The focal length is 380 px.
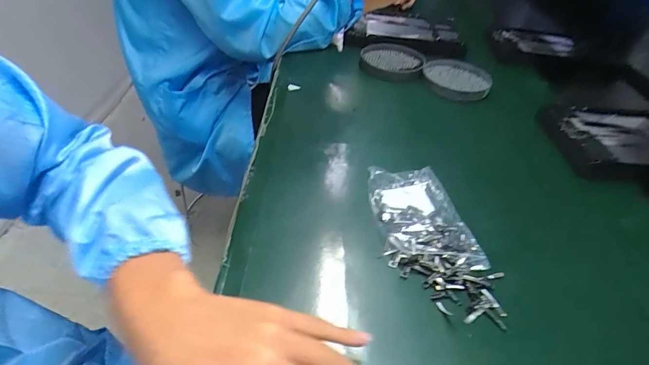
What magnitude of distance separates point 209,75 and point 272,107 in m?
0.30

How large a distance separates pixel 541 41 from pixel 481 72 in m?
0.29

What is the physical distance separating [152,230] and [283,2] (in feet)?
1.77

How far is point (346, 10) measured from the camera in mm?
725

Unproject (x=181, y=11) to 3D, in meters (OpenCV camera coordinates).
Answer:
(-0.271, -0.323, 0.710)

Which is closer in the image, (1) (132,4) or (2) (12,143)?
(2) (12,143)

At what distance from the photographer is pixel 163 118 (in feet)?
2.57

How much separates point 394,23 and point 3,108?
0.74 m

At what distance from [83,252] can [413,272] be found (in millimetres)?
267

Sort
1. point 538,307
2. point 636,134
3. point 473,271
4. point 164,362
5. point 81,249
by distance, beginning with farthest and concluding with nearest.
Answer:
1. point 636,134
2. point 538,307
3. point 473,271
4. point 81,249
5. point 164,362

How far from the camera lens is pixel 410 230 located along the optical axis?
0.37m

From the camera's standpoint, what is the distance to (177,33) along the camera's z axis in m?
0.76

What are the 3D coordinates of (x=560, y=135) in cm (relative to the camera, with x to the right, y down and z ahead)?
(33.5, -6.8, 53.4)

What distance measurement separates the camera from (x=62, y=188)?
300 millimetres

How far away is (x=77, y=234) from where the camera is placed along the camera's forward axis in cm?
26.8

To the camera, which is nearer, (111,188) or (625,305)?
(111,188)

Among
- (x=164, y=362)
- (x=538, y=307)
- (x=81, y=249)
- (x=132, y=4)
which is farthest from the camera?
(x=132, y=4)

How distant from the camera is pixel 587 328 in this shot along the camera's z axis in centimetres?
38.7

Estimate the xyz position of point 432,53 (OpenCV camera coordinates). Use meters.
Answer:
(0.213, -0.253, 0.735)

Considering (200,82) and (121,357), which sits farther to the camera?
(200,82)

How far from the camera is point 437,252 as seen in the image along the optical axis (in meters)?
0.35

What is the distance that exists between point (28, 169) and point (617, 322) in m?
0.55

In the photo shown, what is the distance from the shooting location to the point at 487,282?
34.4 cm
